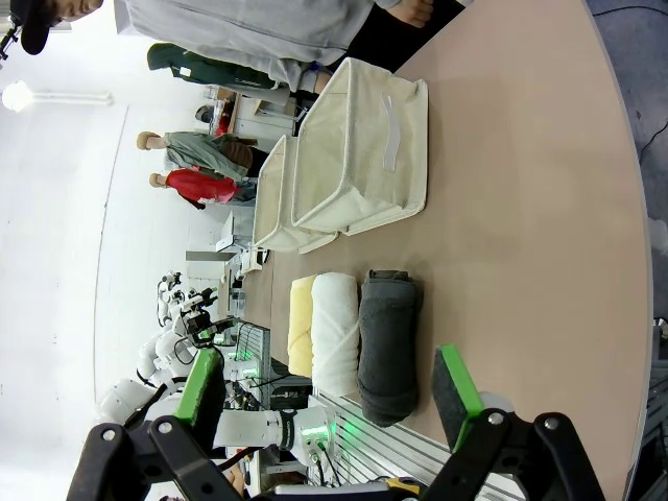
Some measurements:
Please tell me the depth of the dark grey towel at (387, 344) as seen from the camera. [centimetres] Tell me briefly. -> The estimated depth of the dark grey towel at (387, 344) from the camera is 47.9 cm.
Please tell me the depth of the point at (276, 349) as seen from the camera. [centimetres] Tell me briefly. -> The estimated depth of the point at (276, 349) from the camera is 121.2 cm.
Please tell me the depth of the point at (281, 194) as seen from the camera. [centimetres] Tell me briefly. -> The estimated depth of the point at (281, 194) from the camera is 76.4 cm.
Please tell me the depth of the point at (333, 411) as seen from the camera. [centimetres] Tell me briefly. -> The estimated depth of the point at (333, 411) from the camera is 108.4 cm.
Please tell me the depth of the point at (622, 437) as seen from the camera. [centimetres] Tell me briefly. -> The estimated depth of the point at (622, 437) from the camera is 21.8 cm.
Please tell me the depth of the point at (91, 224) as seen from the camera. [centimetres] Tell me briefly. -> The estimated depth of the point at (91, 224) from the camera is 473.2 cm.
depth from camera for the point at (100, 475)
[centimetres] Tell me briefly. -> From where the picture was taken, the point at (100, 475) is about 7.3 cm away.
distance from camera to the point at (367, 295), in centimetres? Tell me briefly. -> Measured from the camera, the point at (367, 295) is 50.5 cm away.
